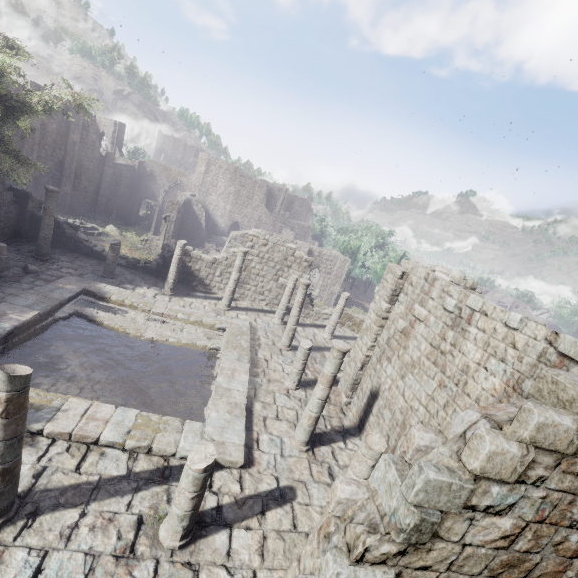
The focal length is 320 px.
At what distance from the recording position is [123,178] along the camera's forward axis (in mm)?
45700

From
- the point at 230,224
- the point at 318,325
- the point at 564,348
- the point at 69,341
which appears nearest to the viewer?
the point at 564,348

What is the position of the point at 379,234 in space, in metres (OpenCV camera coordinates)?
(16.02, -9.54, 56.17)

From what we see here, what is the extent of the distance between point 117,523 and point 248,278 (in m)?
16.6

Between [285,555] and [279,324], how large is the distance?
13.8 m

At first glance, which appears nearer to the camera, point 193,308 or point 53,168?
point 193,308

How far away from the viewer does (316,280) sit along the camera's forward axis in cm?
4060

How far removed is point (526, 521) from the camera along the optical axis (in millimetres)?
3099

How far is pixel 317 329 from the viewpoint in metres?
22.4

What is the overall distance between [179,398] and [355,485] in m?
9.41

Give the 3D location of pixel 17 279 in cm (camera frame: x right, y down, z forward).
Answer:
(-1254, -42, 1516)

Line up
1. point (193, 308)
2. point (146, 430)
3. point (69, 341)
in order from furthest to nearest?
point (193, 308) → point (69, 341) → point (146, 430)

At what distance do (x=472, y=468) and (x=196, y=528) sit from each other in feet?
22.7

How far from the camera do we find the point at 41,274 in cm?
1647

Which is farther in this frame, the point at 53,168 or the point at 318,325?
the point at 53,168

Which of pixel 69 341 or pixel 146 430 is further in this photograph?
pixel 69 341

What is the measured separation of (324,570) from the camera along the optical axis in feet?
10.2

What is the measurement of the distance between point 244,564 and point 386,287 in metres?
10.1

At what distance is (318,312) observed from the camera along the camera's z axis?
23720mm

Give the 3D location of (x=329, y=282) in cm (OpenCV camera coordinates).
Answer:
(461, -69, 3600)

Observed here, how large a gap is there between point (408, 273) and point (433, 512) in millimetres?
10484

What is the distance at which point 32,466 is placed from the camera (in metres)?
7.30

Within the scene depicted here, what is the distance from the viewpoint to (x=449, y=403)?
8.81 metres
